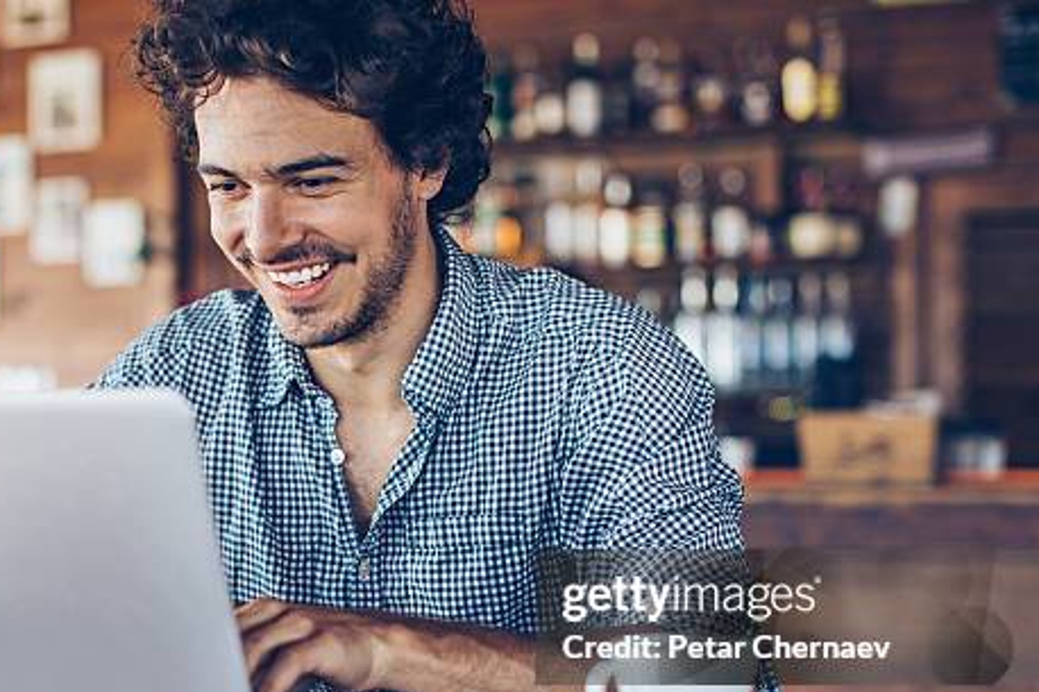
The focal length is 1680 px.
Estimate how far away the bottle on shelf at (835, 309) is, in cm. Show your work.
Edge pixels: (837, 270), (836, 358)
True size ≈ 28.5 cm
Size in pixels = sqrt((837 - 836)^2 + (358 - 270)^2) = 88 px
Depth = focal length * true size / size in pixels = 1680 * 28.5 / 88 = 544.1 cm
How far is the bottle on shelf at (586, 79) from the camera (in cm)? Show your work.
Edge pixels: (583, 32), (583, 138)
True size ≈ 35.7 cm
Size in pixels = 138 - 32 = 106 px
Depth = focal length * true size / size in pixels = 1680 * 35.7 / 106 = 565.8 cm
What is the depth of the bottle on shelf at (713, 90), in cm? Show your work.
Edge pixels: (704, 59), (704, 130)
True size ≈ 23.7 cm
Size in pixels = 130 - 59 = 71 px
Depth = focal length * true size / size in pixels = 1680 * 23.7 / 71 = 560.8 cm
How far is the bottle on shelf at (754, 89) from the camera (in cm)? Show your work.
Edge pixels: (757, 42), (757, 127)
True size ≈ 28.0 cm
Size in pixels = 127 - 42 = 85 px
Depth = focal length * true size / size in pixels = 1680 * 28.0 / 85 = 553.4 cm
